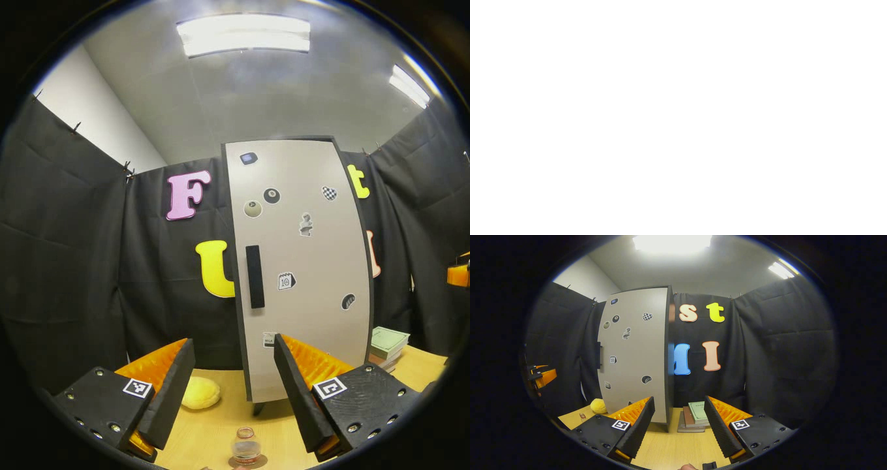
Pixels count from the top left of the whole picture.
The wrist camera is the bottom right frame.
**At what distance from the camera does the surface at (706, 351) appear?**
113.4cm.

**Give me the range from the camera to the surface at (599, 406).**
57.9cm.

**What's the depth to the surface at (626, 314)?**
47.2cm.

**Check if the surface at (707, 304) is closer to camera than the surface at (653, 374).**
Nope.

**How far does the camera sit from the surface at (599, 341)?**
46.2cm.

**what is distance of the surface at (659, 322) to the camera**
47.3cm.

